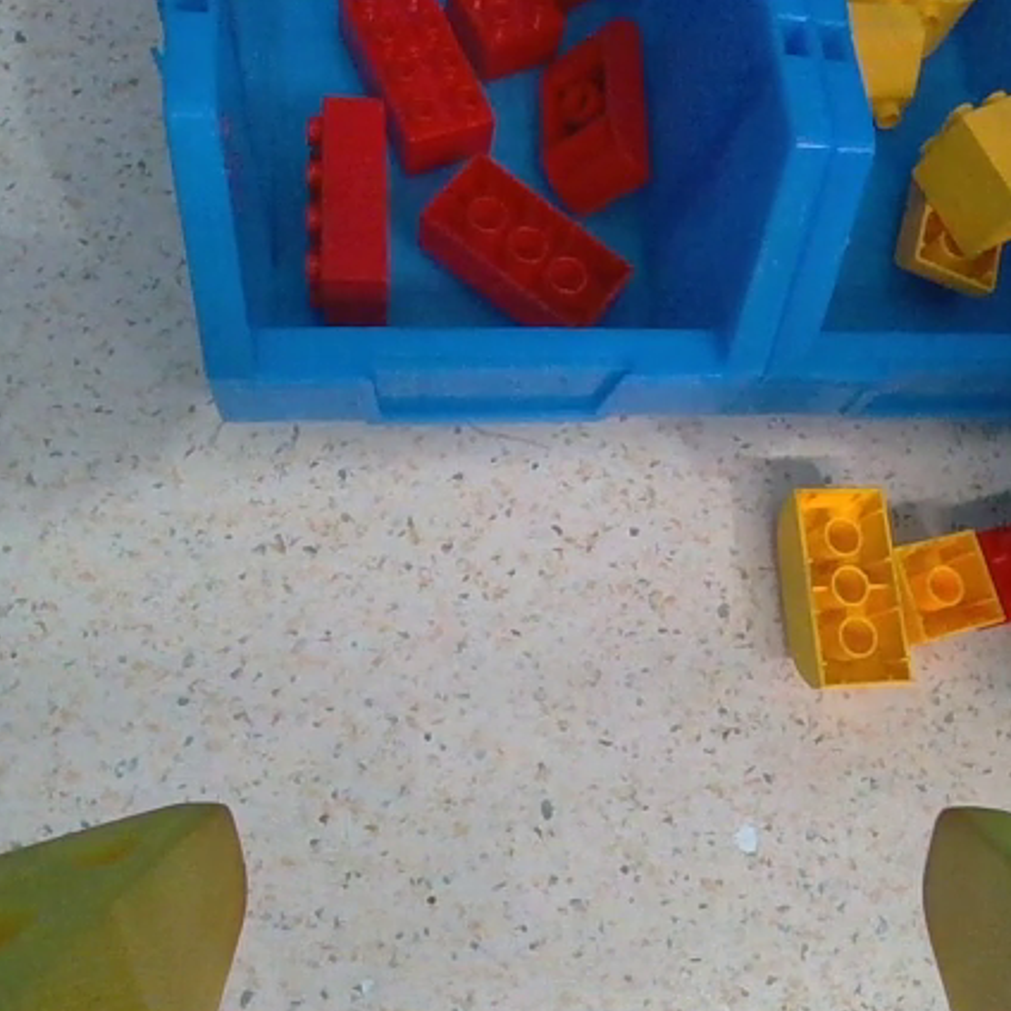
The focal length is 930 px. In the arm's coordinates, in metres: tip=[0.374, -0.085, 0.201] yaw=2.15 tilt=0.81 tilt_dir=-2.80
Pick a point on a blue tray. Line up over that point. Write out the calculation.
Blue tray: pixel (497, 392)
Spot straight below the gripper: (431, 825)
Offset right in the image ≈ 0.009 m
Offset up in the image ≈ 0.117 m
Image right, in the arm's axes = (cos(yaw), sin(yaw)) = (cos(2.15), sin(2.15)) = (-0.547, 0.837)
Image up, in the arm's axes = (-sin(yaw), cos(yaw)) = (-0.837, -0.547)
Move = offset right · image right + offset up · image up = 0.009 · (-0.547, 0.837) + 0.117 · (-0.837, -0.547) = (-0.103, -0.056) m
Goal = tip + move = (0.374, -0.085) + (-0.103, -0.056) = (0.271, -0.141) m
Distance to move = √((-0.103)² + (-0.056)²) = 0.117 m
Lined up before the move (within 0.02 m)? 0.117 ≥ 0.02, so no
